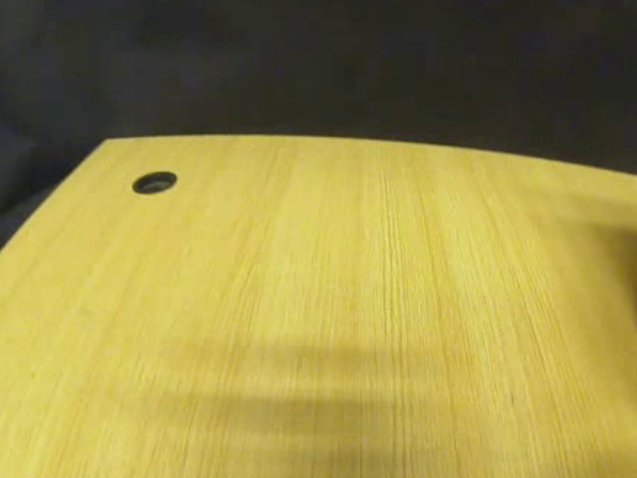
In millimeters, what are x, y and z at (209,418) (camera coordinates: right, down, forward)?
(-65, 114, 244)

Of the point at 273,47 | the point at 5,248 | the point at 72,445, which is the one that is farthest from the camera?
the point at 273,47

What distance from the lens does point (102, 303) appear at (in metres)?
0.317

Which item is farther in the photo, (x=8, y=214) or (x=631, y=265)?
(x=8, y=214)

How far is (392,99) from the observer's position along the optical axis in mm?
503

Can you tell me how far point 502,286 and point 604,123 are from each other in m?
0.329

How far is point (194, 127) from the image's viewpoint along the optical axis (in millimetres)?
540

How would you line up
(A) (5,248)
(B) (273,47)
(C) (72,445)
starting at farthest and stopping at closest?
(B) (273,47) → (A) (5,248) → (C) (72,445)

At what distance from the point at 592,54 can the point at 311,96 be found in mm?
324

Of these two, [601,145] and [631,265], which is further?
[601,145]

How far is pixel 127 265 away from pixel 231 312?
0.106 metres

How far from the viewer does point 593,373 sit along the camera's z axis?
273 mm

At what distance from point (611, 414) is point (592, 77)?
0.420m

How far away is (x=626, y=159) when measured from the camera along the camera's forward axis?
1.702ft

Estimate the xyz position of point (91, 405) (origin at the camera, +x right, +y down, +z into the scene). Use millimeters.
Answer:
(-143, 109, 246)

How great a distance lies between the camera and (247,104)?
51.9 centimetres

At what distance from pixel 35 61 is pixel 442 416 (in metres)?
0.582

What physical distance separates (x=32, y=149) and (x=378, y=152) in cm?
42.6

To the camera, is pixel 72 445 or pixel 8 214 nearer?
pixel 72 445

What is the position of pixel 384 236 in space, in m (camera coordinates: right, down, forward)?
(0.054, -0.003, 0.386)

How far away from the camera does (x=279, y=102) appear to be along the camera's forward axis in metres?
0.516

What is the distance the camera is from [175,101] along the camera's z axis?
51.3cm

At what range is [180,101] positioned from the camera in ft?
1.683
